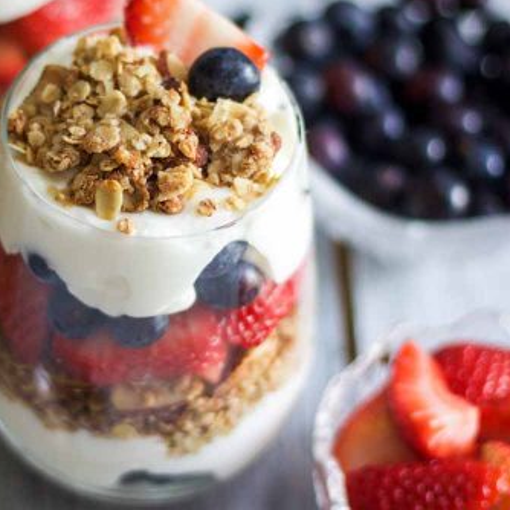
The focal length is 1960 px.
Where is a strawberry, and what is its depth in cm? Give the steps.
Location: (151, 359)
Endpoints: (61, 362), (225, 344)
Size in pixels = √((225 − 61)² + (362 − 344)²) = 165 px
Real size ≈ 3.8 cm
Distance = focal length × real size ÷ size in pixels = 1960 × 3.8 ÷ 165 = 45.1 cm
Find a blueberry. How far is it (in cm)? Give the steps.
Location: (223, 75)
Endpoints: (190, 74), (260, 75)
Size in pixels = √((260 − 190)² + (75 − 74)²) = 70 px
Real size ≈ 1.6 cm
Distance = focal length × real size ÷ size in pixels = 1960 × 1.6 ÷ 70 = 44.8 cm
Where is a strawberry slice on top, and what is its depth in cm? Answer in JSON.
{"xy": [182, 22], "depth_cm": 46.0}
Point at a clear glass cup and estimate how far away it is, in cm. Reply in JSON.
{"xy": [115, 384], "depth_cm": 45.7}
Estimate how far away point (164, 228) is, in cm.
43.0
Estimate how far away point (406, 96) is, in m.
0.593
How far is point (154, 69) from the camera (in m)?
0.453
